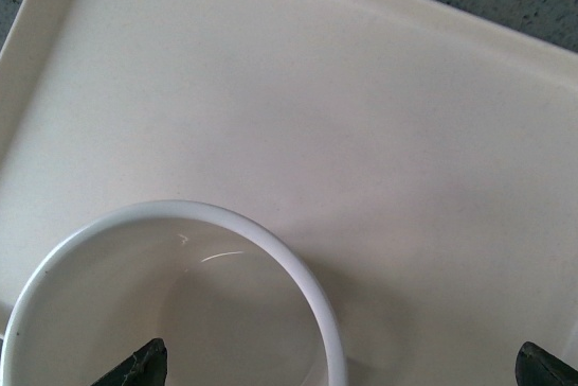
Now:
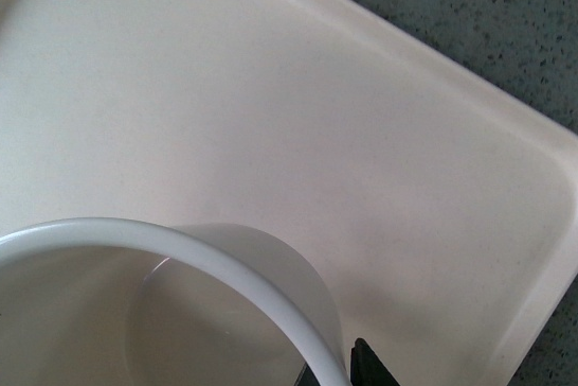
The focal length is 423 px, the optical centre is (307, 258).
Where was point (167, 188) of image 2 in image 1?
[224, 190]
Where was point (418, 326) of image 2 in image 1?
[498, 293]
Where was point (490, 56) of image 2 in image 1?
[527, 14]
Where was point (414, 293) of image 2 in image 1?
[488, 260]
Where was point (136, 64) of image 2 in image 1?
[178, 75]
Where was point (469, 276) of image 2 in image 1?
[542, 235]
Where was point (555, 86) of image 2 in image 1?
out of view
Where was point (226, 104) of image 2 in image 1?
[271, 100]
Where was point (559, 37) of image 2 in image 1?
out of view
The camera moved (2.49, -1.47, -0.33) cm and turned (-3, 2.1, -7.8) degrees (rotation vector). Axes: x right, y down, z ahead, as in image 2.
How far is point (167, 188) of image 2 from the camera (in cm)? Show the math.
Same point in image 1: (224, 190)
Lens distortion: small
Corrected for the turn = (224, 190) rotated by (3, -2.1, 7.8) degrees = (219, 155)
Parallax in x = 219 - 167 = 52 px
Pixels from centre = 219 - 307 = -88 px
Depth = (focal length * move right - pixels from centre * move ahead) / parallax = (423 * 2.49 - (-88) * (-0.33)) / 52 = (1053.27 - 29.04) / 52 = 1024.23 / 52 = 19.7 cm
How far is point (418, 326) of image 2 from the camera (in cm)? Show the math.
Same point in image 1: (498, 293)
Lens distortion: small
Corrected for the turn = (498, 293) rotated by (3, -2.1, 7.8) degrees = (474, 294)
Parallax in x = 474 - 418 = 56 px
Pixels from centre = 474 - 307 = 167 px
Depth = (focal length * move right - pixels from centre * move ahead) / parallax = (423 * 2.49 - 167 * (-0.33)) / 56 = (1053.27 - (-55.11)) / 56 = 1108.38 / 56 = 19.8 cm
